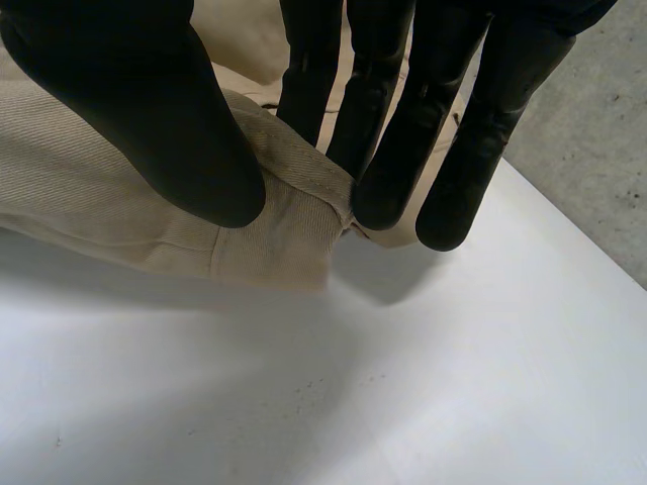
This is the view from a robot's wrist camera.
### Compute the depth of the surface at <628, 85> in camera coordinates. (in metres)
0.520 m from the camera.

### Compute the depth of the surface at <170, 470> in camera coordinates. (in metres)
0.120 m from the camera.

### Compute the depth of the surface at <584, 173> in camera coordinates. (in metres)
0.563 m from the camera.

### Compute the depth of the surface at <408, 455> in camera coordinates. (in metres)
0.164 m from the camera.

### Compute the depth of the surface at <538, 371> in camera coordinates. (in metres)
0.257 m from the camera.

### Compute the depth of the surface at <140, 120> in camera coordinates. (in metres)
0.065 m from the camera.

